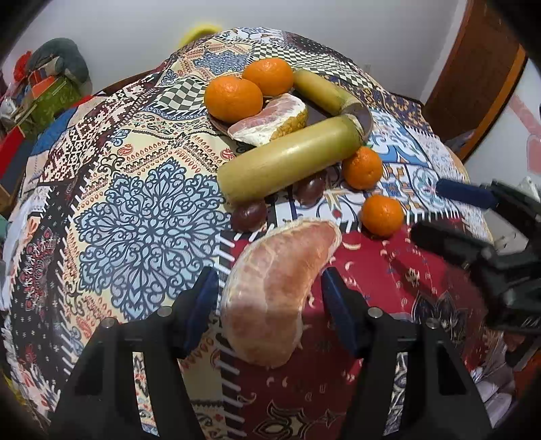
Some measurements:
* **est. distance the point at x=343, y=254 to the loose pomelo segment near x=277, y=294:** 5.8 cm
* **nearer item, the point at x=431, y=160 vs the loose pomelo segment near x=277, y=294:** the loose pomelo segment near x=277, y=294
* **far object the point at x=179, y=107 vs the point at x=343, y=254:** the point at x=179, y=107
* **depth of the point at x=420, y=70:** 123.3 cm
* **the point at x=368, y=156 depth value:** 15.2 cm
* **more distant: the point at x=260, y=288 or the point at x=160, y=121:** the point at x=160, y=121
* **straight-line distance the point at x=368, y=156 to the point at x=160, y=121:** 22.1 cm
